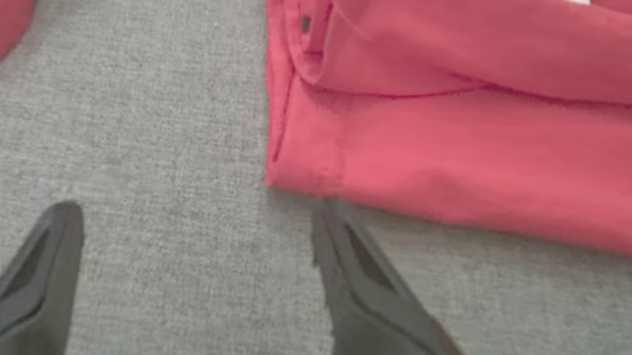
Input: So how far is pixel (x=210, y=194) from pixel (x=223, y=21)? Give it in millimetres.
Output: 67
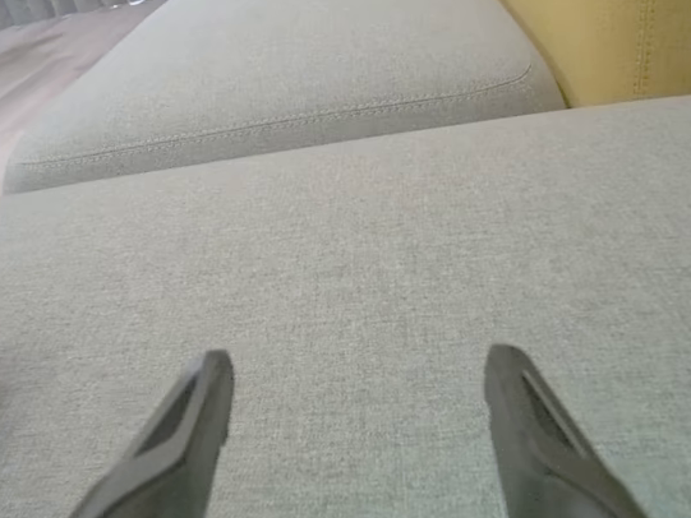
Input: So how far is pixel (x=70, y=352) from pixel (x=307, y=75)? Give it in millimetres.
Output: 422
